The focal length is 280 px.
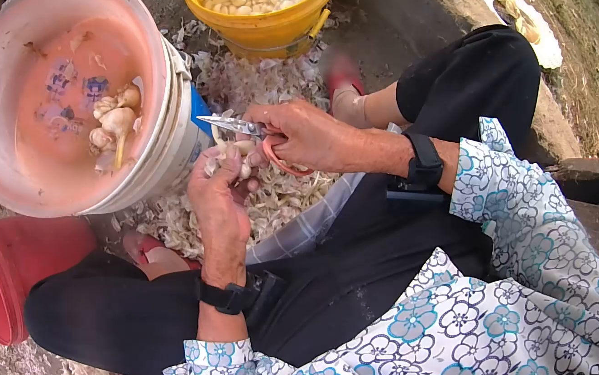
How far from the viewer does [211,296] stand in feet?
0.849

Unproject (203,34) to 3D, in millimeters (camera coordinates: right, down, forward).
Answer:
(-236, -409, 628)

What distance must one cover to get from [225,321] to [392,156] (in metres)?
0.235

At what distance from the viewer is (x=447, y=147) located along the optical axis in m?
0.253

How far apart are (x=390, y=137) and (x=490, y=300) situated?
0.588 ft

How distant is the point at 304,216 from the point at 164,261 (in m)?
0.352

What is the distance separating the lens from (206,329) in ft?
0.839

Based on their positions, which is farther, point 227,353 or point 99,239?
point 99,239

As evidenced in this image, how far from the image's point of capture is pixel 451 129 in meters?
0.295

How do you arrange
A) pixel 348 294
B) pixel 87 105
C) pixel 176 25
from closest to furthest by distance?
pixel 348 294, pixel 87 105, pixel 176 25

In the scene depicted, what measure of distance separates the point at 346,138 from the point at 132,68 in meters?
0.323

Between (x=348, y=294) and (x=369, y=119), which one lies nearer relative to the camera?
(x=348, y=294)

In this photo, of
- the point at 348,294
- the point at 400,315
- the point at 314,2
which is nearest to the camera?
the point at 400,315

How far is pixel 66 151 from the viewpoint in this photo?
0.318 metres

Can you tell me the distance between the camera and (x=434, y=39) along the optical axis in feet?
1.687

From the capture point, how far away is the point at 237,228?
11.03 inches

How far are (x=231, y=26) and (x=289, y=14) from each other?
9.6 cm

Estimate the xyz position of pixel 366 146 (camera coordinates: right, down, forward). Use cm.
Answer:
(6.4, -3.9, 25.9)

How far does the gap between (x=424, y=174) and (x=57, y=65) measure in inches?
20.29

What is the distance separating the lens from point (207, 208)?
0.266 metres

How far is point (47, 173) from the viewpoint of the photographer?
284mm

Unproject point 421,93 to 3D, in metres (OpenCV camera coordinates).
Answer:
(0.180, -0.137, 0.365)
